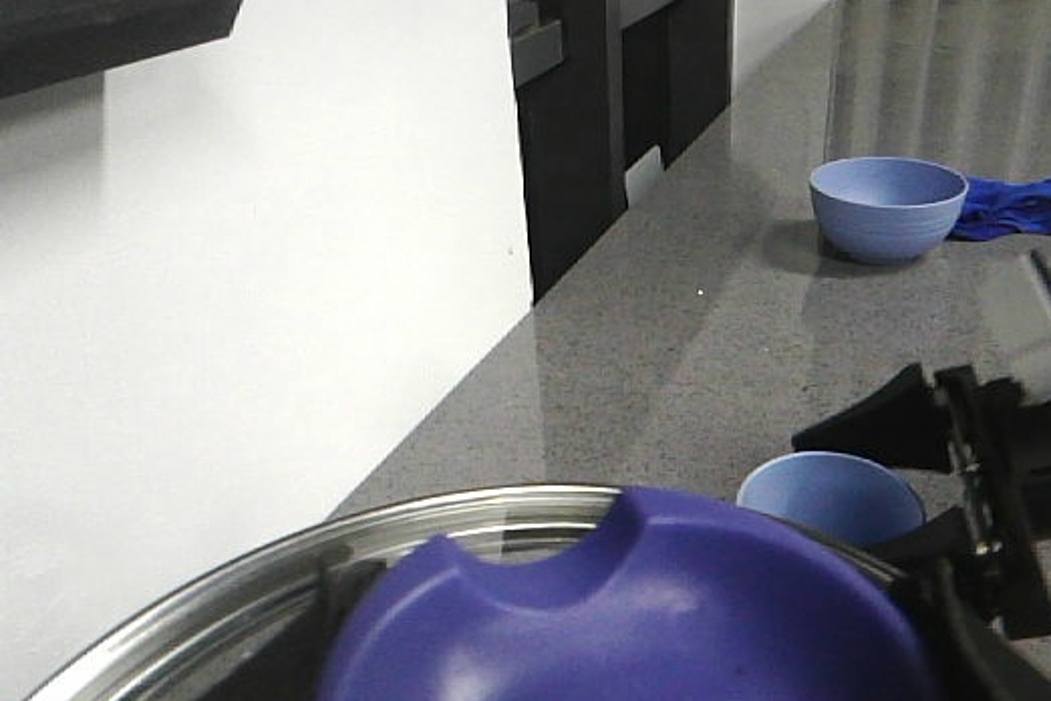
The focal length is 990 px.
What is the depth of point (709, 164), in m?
1.228
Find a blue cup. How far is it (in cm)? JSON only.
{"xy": [842, 496], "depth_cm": 48.8}
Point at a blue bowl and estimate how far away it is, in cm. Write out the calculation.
Location: (901, 224)
Opposite edges: (814, 210), (959, 210)
Size in pixels = 959 − 814 = 145 px
Actual size ≈ 12.9 cm
Depth = focal length × actual size ÷ size in pixels = 990 × 12.9 ÷ 145 = 88.1 cm
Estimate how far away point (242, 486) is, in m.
0.525
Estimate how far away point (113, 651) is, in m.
0.164
